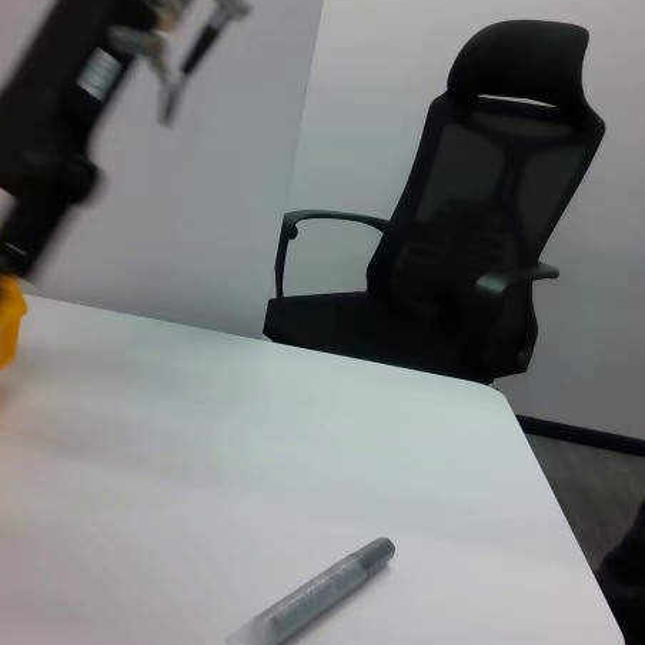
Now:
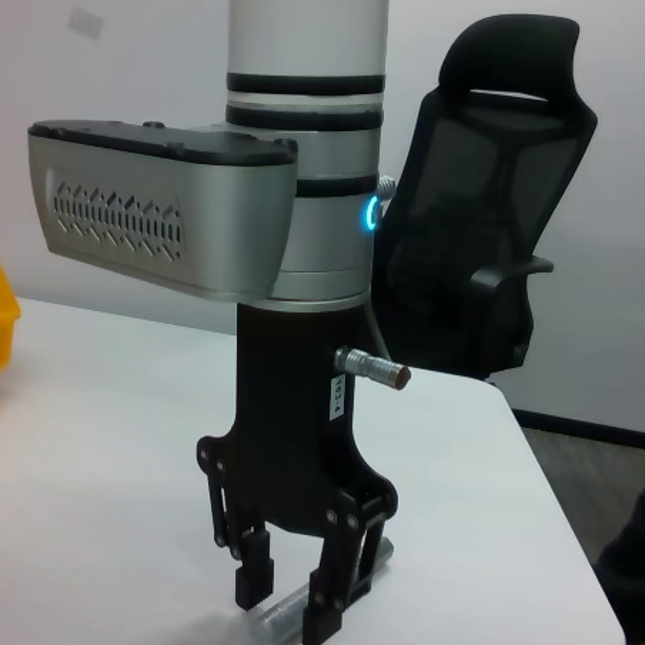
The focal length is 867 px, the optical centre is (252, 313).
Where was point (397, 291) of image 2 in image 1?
[402, 295]
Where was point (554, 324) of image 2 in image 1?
[559, 331]
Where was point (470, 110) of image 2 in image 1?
[478, 116]
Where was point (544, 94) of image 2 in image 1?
[552, 101]
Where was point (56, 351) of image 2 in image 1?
[61, 348]
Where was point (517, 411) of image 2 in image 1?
[522, 417]
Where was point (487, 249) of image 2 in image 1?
[492, 254]
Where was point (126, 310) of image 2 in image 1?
[131, 309]
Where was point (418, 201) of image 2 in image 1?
[425, 206]
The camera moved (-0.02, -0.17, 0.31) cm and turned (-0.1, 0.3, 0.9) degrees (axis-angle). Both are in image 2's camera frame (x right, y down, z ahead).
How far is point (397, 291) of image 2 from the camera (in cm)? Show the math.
Same point in image 1: (402, 295)
Lens distortion: small
With the camera's turn undone = (402, 295) rotated by (0.1, -0.3, -0.9) degrees = (397, 291)
Disparity in x = 397 − 397 = 0 px, too small to triangulate
Estimated depth ≈ 228.6 cm
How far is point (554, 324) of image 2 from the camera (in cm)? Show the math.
Same point in image 1: (559, 331)
Lens distortion: small
With the camera's turn undone = (559, 331) rotated by (0.1, -0.3, -0.9) degrees = (554, 325)
Disparity in y = 325 − 324 = 1 px, too small to triangulate
Estimated depth ≈ 282.2 cm
